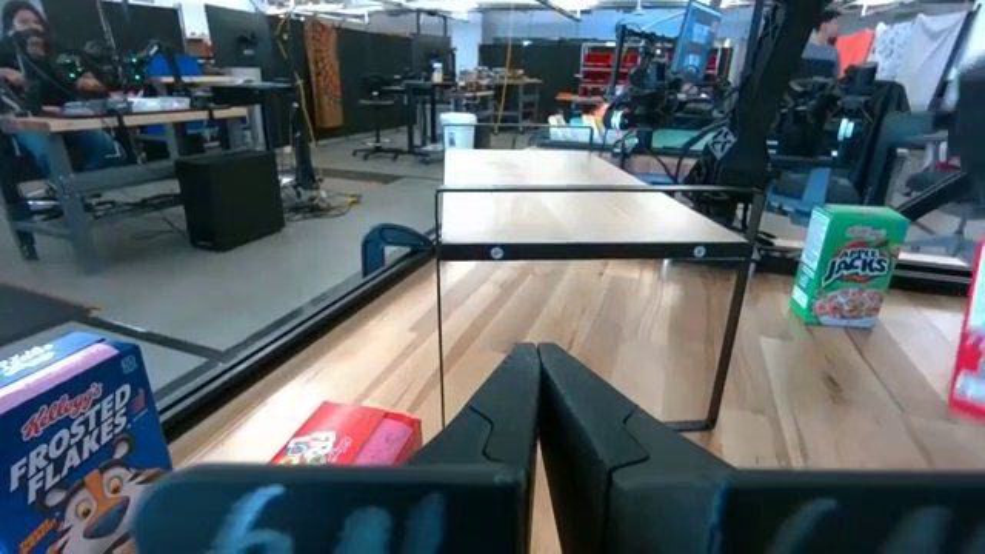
the black frame bar @ 736,251 observed depth (cm) = 31.6
longest extent of the green cereal box @ 856,233 (cm) = 12.8
the green cereal box @ 856,233 depth (cm) = 50.0
